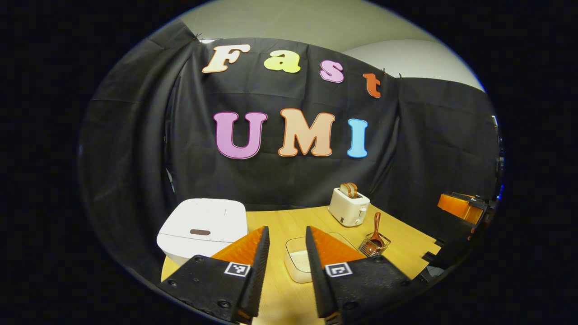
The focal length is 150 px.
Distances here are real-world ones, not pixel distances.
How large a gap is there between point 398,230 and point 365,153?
1.920 feet

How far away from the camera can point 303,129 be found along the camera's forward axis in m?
0.775

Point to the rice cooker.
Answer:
(203, 225)

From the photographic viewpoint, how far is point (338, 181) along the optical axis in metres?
0.886

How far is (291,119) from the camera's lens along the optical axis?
0.748 m

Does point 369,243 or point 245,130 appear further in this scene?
point 245,130

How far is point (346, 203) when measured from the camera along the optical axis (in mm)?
597

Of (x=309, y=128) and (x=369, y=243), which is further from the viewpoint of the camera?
(x=309, y=128)

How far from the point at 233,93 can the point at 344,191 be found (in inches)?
32.21

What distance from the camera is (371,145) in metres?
0.839

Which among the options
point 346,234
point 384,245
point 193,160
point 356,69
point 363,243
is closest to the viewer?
point 384,245

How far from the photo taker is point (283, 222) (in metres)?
0.644

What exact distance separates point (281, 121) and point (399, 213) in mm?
1005

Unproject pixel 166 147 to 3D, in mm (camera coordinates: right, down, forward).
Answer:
(-653, -107, 554)

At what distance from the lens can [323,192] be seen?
2.920 ft

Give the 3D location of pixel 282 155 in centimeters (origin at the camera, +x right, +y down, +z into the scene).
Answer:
(-4.0, -5.7, 78.8)

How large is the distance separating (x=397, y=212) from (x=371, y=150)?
1.723ft

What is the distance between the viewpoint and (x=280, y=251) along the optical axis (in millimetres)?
429
